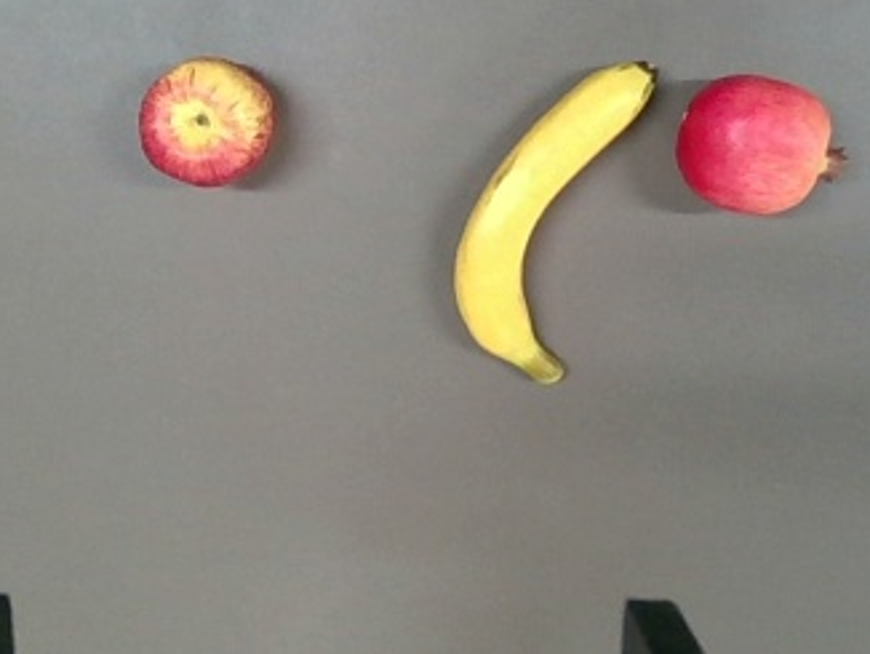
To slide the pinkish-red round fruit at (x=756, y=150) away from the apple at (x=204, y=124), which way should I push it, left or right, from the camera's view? right
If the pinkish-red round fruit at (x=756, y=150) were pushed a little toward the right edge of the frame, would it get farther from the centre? yes
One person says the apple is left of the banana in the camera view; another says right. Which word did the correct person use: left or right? left
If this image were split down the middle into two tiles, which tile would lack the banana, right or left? left
